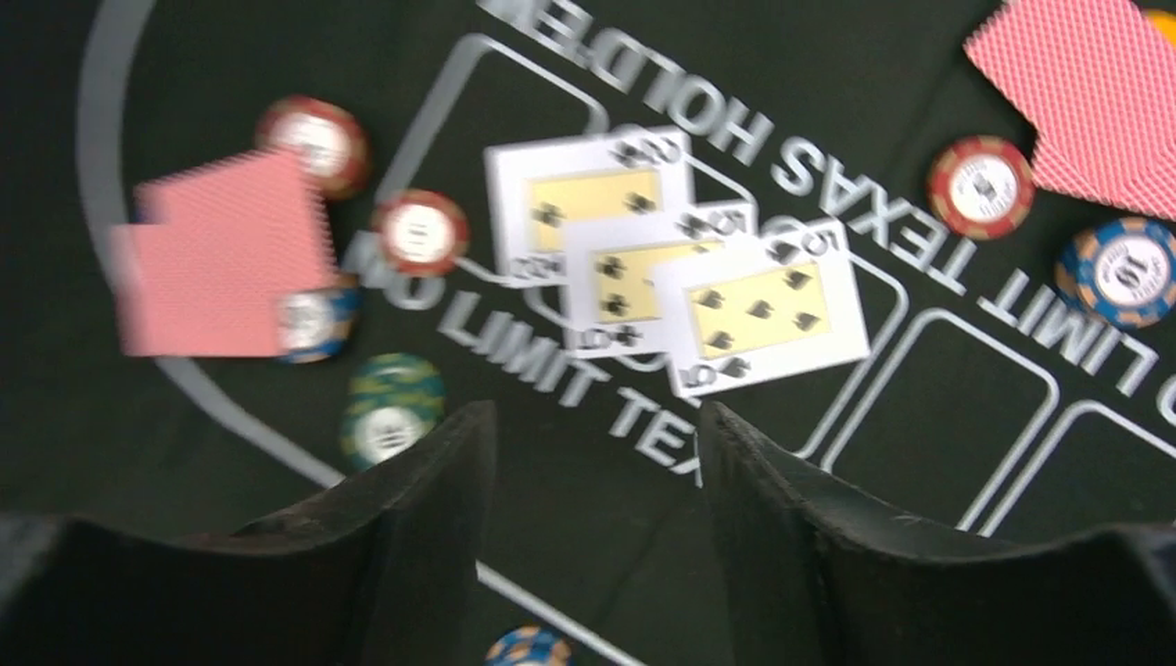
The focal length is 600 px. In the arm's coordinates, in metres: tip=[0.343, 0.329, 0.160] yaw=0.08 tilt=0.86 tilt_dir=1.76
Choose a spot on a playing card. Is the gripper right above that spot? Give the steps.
Playing card: at (565, 181)
Where the gripper would land: (630, 409)
Offset right in the image ≈ -0.029 m
Offset up in the image ≈ 0.104 m
Image right, in the arm's axes = (cos(yaw), sin(yaw)) = (cos(0.08), sin(0.08)) = (0.997, 0.080)
Image up, in the arm's axes = (-sin(yaw), cos(yaw)) = (-0.080, 0.997)
Move = offset right * image right + offset up * image up = -0.029 * (0.997, 0.080) + 0.104 * (-0.080, 0.997) = (-0.037, 0.101) m
Goal = tip + move = (0.343, 0.329) + (-0.037, 0.101) = (0.306, 0.430) m
Distance to move = sqrt((-0.037)^2 + 0.101^2) = 0.108 m
Lined up (within 0.02 m)? 0.108 >= 0.02, so no
